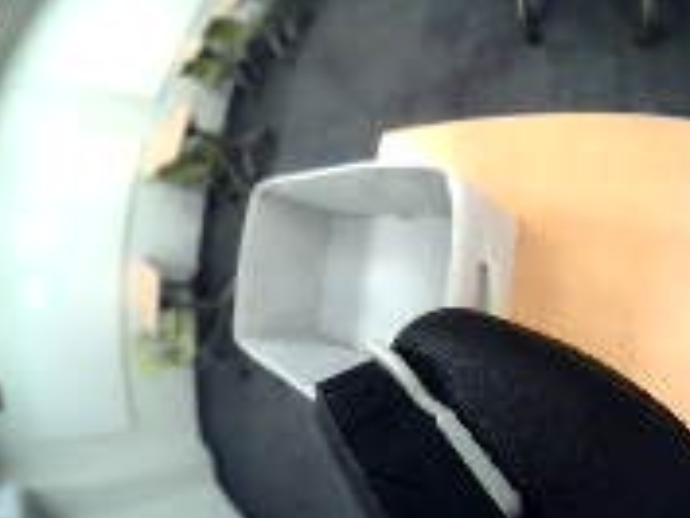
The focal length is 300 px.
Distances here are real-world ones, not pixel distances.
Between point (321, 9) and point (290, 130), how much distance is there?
1.238 m

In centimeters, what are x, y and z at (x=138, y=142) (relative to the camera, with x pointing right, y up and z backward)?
(-185.3, 101.8, -230.0)

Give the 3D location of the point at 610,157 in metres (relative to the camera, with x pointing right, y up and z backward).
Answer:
(0.290, 0.115, -0.246)

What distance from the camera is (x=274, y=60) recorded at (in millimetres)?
2508

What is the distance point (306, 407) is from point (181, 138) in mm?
1899

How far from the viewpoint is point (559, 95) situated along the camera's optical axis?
0.899 meters

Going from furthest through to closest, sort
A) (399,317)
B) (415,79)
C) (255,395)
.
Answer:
(255,395) → (415,79) → (399,317)

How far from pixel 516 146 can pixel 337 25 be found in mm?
2326

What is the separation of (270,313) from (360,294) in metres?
0.141

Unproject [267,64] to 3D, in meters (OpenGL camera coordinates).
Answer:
(-0.801, 1.886, -2.597)

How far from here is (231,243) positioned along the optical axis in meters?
2.345

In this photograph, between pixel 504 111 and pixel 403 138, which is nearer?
pixel 403 138

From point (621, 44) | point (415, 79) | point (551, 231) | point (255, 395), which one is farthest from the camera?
point (255, 395)

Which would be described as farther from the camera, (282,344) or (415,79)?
(415,79)

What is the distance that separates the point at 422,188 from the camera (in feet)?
0.912

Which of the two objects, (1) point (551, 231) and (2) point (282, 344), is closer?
(1) point (551, 231)

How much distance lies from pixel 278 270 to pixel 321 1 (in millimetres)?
2898

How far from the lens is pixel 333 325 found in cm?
49.6

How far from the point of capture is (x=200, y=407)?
2.779 m

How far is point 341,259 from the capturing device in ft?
1.627

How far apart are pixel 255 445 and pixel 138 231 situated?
2.019 meters

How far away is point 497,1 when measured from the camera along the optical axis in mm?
1093

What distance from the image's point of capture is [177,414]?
8.607ft
